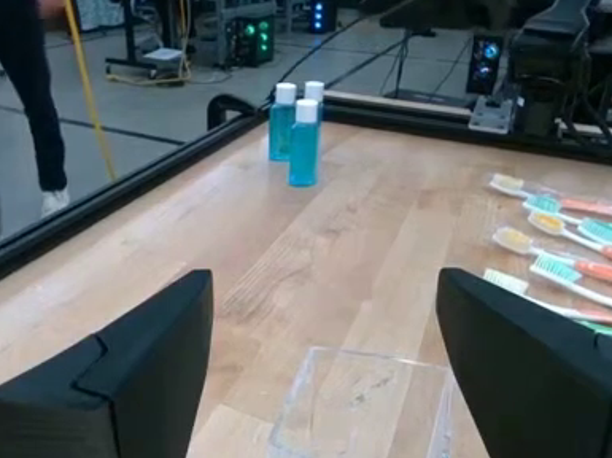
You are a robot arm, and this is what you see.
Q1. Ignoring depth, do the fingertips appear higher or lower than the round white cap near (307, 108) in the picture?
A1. In the picture, the fingertips appear lower than the round white cap near (307, 108).

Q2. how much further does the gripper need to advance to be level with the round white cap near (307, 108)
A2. Looks like 424 mm.

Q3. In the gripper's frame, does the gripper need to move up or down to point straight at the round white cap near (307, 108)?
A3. It's down.

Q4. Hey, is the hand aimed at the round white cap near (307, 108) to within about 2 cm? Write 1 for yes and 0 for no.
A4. 0

